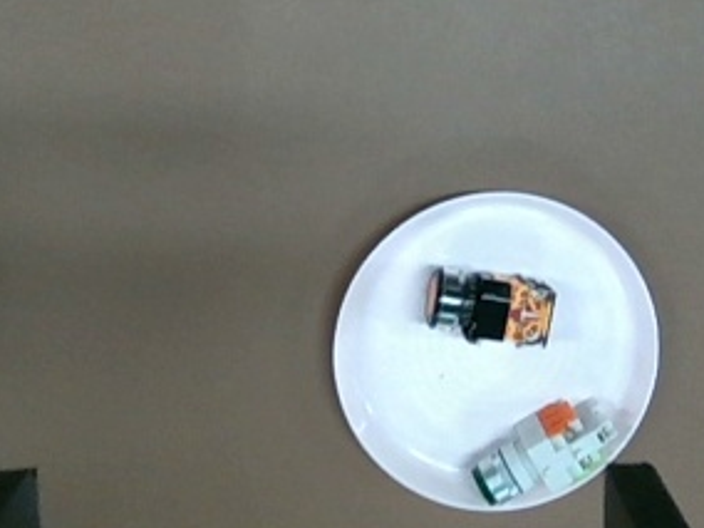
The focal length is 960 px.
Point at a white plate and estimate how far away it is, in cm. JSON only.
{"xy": [432, 397], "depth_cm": 55.3}
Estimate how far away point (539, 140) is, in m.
0.549
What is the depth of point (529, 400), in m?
0.556
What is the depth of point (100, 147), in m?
0.538
